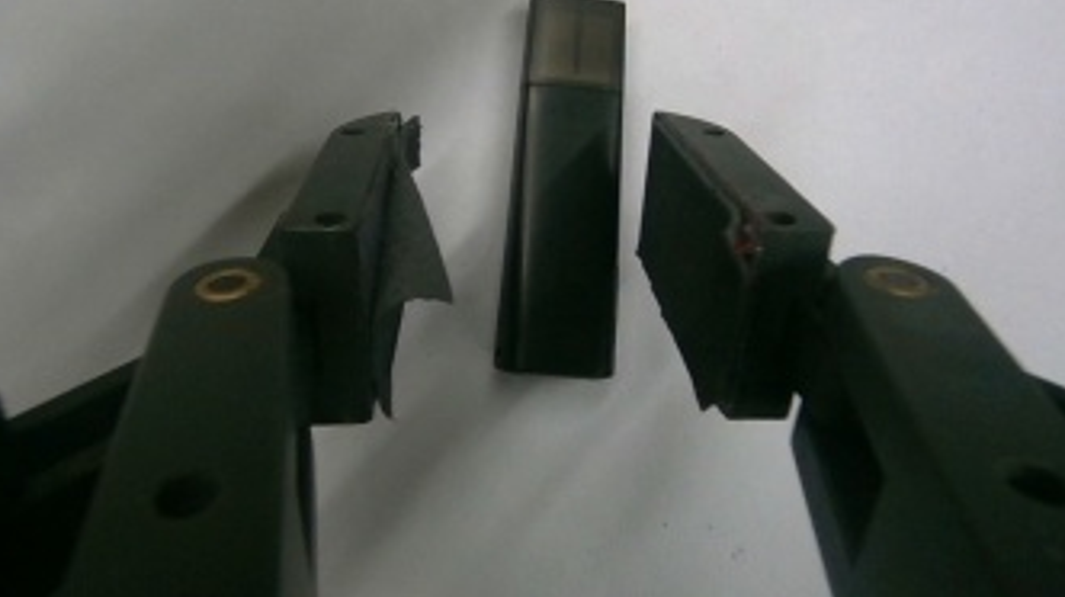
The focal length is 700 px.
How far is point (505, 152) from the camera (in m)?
0.12
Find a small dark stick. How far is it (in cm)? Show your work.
Location: (559, 200)
Edge pixels: (514, 182), (617, 186)
Size in pixels = sqrt((617 - 514)^2 + (186 - 182)^2) = 103 px
Actual size ≈ 1.6 cm
Distance = focal length * actual size / size in pixels = 700 * 1.6 / 103 = 10.9 cm
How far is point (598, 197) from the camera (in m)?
0.11
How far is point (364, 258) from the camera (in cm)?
7.7
